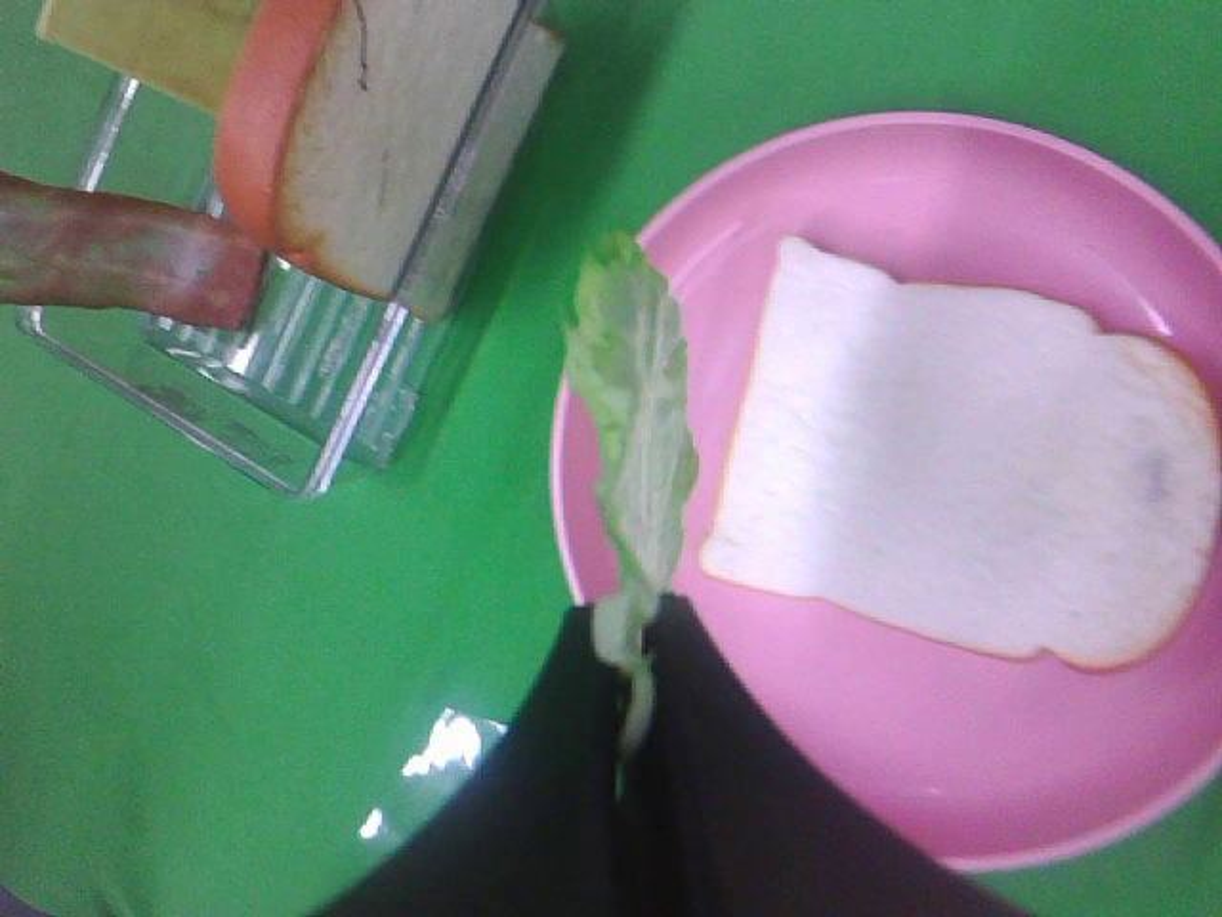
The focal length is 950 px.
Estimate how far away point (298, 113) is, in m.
0.212
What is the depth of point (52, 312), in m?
0.352
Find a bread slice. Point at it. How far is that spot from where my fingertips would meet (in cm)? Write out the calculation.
Where the fingertips would meet: at (612, 672), depth: about 12.0 cm
Bread slice: at (965, 467), depth: about 26.7 cm
Forward = object depth - fingertip depth = 26.7 - 12.0 = 14.7 cm
Right of the fingertips: about 9.8 cm
Down from the fingertips: about -1.9 cm
Distance = sqrt(forward^2 + right^2 + down^2) = sqrt(14.7^2 + 9.8^2 + (-1.9)^2) = 17.8 cm
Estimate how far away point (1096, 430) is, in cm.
25.8
